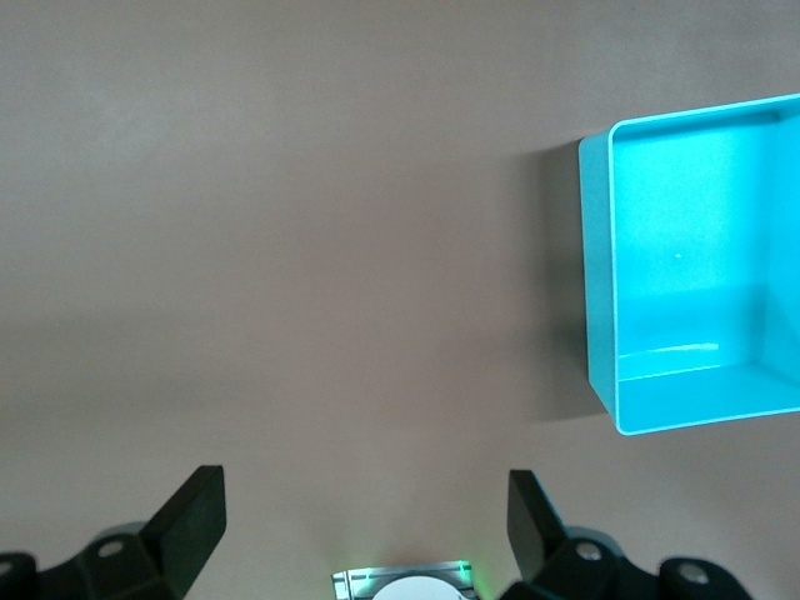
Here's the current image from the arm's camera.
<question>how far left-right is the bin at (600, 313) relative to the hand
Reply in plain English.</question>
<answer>Maybe 234 millimetres right.</answer>
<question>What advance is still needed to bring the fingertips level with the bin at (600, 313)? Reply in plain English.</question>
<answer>Close to 373 millimetres.</answer>
